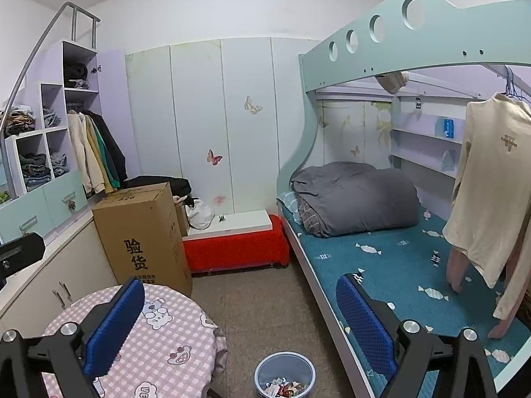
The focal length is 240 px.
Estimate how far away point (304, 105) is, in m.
1.80
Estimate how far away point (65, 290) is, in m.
0.92
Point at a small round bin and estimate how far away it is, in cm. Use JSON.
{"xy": [292, 366], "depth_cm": 91.2}
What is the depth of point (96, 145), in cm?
138.4
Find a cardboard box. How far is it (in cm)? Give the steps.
Location: (180, 210)
Edge pixels: (179, 203), (186, 236)
Apparent span = √((186 - 179)² + (236 - 203)²) = 34 px
True span ≈ 25.0 cm
Depth = focal length × true span / apparent span = 240 × 25.0 / 34 = 176.5 cm
